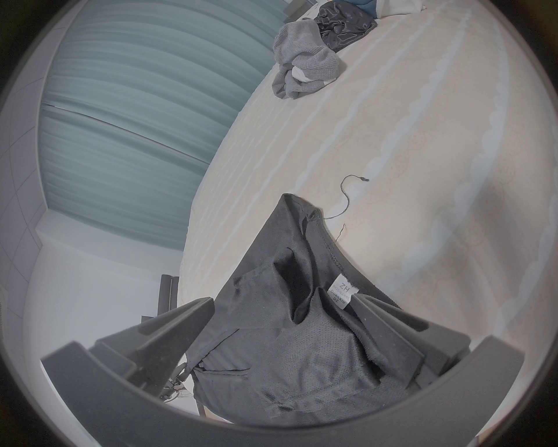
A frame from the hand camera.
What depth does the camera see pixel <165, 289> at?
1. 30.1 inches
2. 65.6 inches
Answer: 2. 65.6 inches
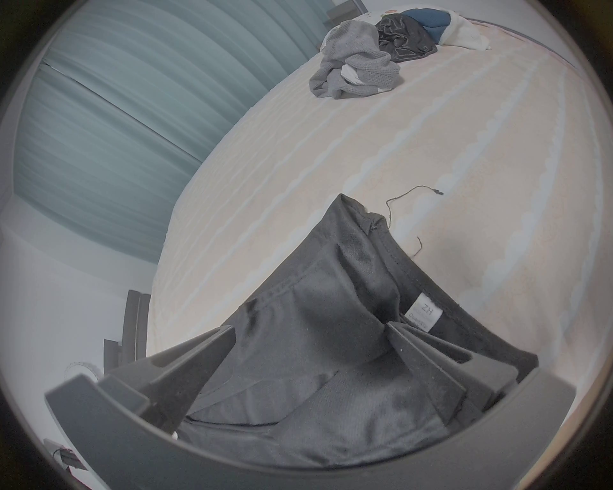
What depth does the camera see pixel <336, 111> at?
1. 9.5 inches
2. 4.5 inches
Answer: 1. 9.5 inches
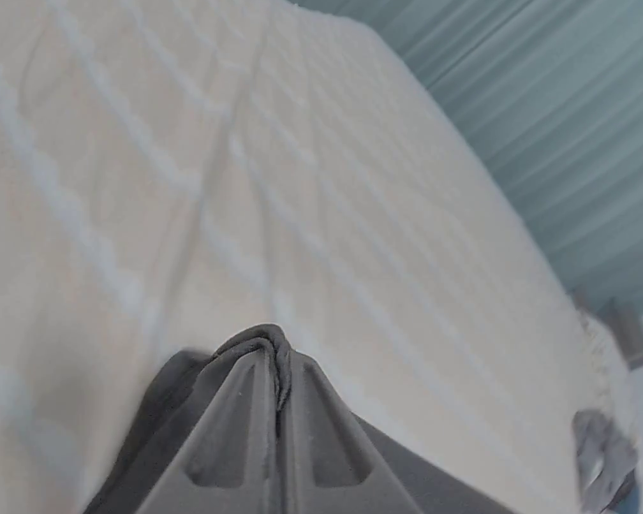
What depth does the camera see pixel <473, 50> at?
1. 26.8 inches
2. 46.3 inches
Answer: 2. 46.3 inches
